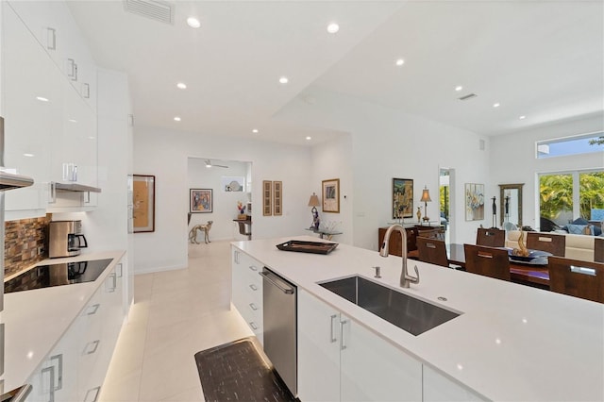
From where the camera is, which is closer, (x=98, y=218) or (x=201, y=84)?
(x=98, y=218)

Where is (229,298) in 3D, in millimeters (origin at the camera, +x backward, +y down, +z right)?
(-3391, 1362, -1007)

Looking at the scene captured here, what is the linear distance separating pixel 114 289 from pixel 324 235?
169 inches

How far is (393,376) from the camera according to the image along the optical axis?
882 millimetres

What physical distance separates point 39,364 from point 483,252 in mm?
3053

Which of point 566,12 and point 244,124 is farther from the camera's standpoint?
point 244,124

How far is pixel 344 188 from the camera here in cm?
536

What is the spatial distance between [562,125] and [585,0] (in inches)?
228

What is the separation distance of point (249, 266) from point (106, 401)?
4.34ft

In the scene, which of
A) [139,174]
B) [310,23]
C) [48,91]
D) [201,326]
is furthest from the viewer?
[139,174]

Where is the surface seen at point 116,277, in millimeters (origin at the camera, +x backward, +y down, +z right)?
(-2111, 668, -1610)

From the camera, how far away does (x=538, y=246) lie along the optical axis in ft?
10.6

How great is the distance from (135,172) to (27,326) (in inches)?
168

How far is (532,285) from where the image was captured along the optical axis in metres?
2.38

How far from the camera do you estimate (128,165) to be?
2.99 metres

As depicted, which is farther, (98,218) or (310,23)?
(98,218)

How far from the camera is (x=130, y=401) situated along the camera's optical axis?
172 cm

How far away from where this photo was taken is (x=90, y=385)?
1.43 meters

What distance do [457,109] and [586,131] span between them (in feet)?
12.6

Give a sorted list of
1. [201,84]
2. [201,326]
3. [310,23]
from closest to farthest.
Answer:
1. [310,23]
2. [201,326]
3. [201,84]

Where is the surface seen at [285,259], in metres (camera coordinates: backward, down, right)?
(-2.01, 0.49, -0.14)

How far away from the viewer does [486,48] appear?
3.40 m

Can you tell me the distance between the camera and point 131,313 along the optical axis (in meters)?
2.98
